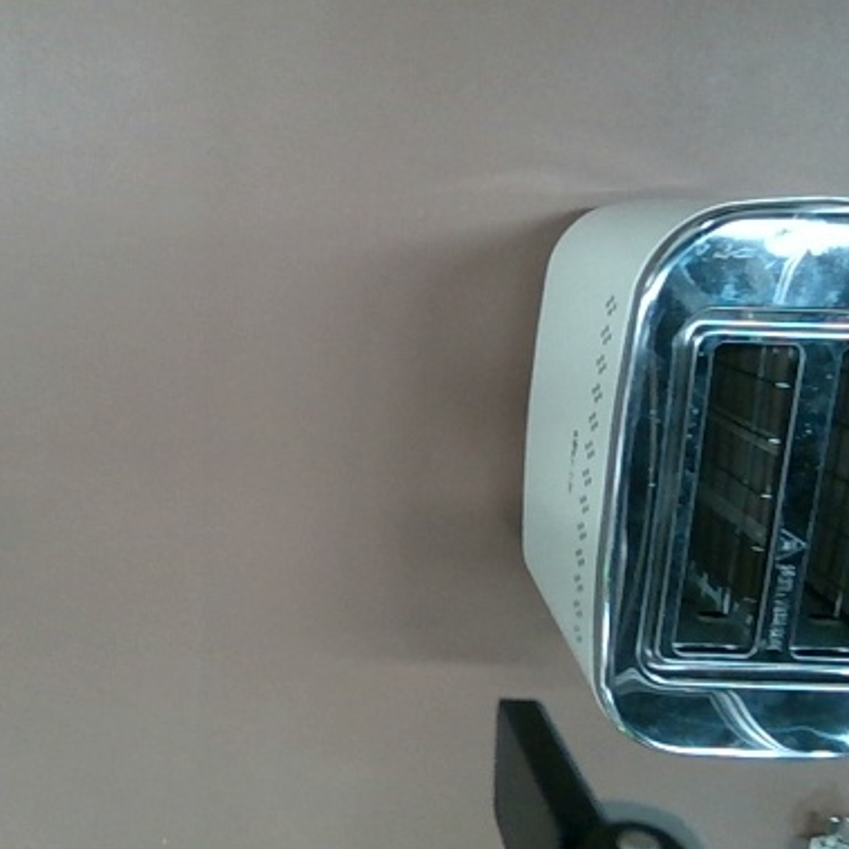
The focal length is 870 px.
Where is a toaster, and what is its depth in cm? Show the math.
Pixel: (764, 388)
Edges: (723, 754), (785, 200)
Span in pixels = √((785 − 723)² + (754 − 200)²) = 557 px
True span ≈ 24.3 cm
Depth = focal length × true span / span in pixels = 870 × 24.3 / 557 = 38.0 cm
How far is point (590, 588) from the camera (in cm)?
39.4
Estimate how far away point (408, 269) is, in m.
0.521
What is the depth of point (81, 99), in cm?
50.4
